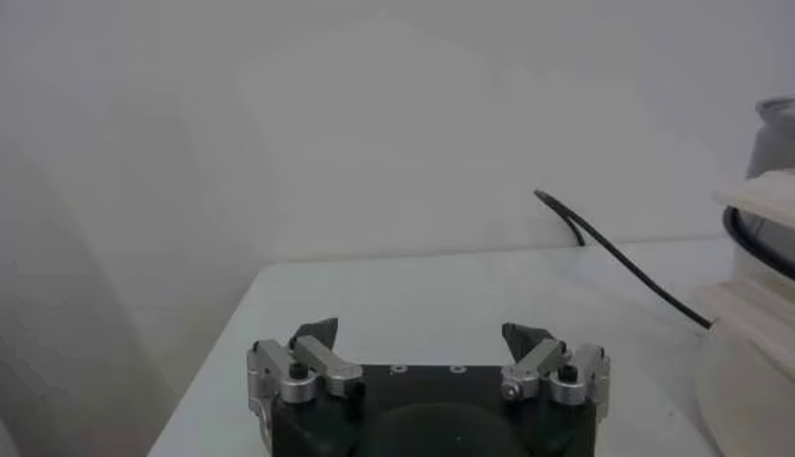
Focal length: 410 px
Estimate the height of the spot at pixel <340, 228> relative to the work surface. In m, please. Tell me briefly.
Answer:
It's 0.046 m up.
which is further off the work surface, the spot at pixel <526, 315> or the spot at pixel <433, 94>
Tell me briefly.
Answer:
The spot at pixel <433, 94> is higher.
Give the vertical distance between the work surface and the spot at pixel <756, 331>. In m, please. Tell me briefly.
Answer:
Its height is 0.127 m.
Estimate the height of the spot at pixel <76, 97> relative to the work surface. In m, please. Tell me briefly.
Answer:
Its height is 0.225 m.
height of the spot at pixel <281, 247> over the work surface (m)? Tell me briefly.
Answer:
Its height is 0.023 m.
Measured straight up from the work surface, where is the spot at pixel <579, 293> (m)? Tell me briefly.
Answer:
Its height is 0.000 m.
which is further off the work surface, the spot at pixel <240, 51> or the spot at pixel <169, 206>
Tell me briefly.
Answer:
It's the spot at pixel <240, 51>.
